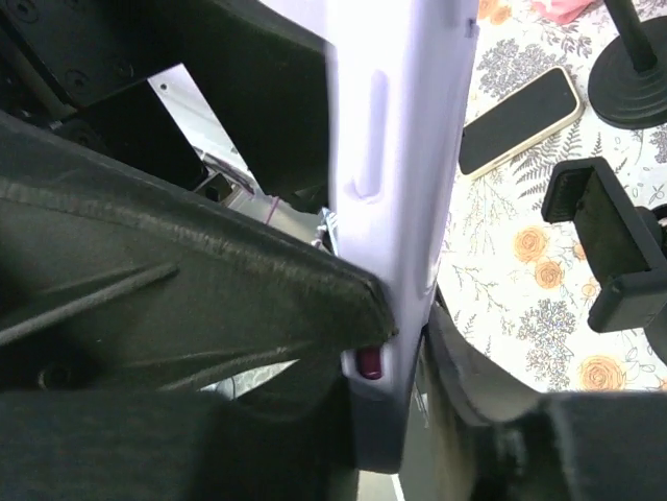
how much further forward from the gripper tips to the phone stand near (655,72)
About 310 mm.
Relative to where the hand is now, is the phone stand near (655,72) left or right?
Right for the phone stand near (655,72).
